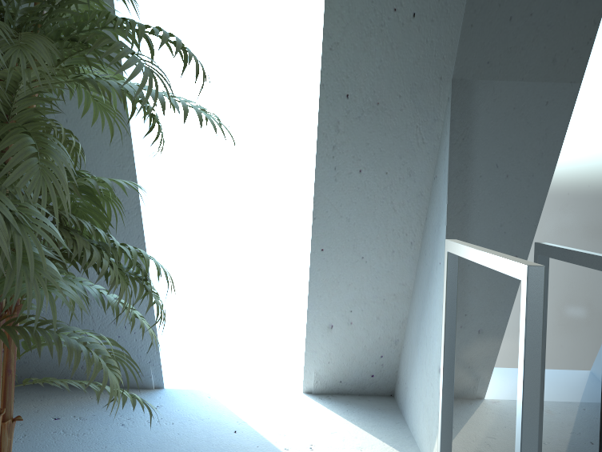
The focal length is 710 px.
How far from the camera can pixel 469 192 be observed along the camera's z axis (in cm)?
208

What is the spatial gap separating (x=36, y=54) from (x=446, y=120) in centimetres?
153

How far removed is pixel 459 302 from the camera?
217 cm

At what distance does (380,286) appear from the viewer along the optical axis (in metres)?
2.98

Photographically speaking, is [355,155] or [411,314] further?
[411,314]

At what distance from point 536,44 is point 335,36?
34.2 inches

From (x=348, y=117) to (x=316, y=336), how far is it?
1.14 m

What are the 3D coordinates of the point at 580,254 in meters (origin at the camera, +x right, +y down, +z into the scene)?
(0.50, 0.05, 1.28)

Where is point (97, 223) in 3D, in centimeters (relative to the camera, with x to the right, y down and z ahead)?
(-53, -1, 184)

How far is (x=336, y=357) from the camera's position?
10.7ft

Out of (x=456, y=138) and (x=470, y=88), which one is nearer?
(x=470, y=88)

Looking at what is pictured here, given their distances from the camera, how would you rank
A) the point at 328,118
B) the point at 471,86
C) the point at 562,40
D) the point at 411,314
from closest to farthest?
the point at 562,40 < the point at 471,86 < the point at 328,118 < the point at 411,314

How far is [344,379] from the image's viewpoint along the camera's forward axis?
337cm

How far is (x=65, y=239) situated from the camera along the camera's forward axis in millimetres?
1504

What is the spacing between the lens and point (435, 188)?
2581 mm

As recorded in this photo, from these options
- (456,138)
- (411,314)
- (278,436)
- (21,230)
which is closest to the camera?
(21,230)

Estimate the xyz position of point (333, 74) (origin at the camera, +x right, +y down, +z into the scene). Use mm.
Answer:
(110, -507, 2362)

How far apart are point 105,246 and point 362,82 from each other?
3.81 ft

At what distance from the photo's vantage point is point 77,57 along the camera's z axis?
1529mm

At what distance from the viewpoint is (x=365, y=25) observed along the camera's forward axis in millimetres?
2249

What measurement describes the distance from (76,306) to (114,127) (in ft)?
3.15

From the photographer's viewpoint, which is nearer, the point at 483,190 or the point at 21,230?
the point at 21,230

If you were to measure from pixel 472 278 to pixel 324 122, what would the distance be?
794mm
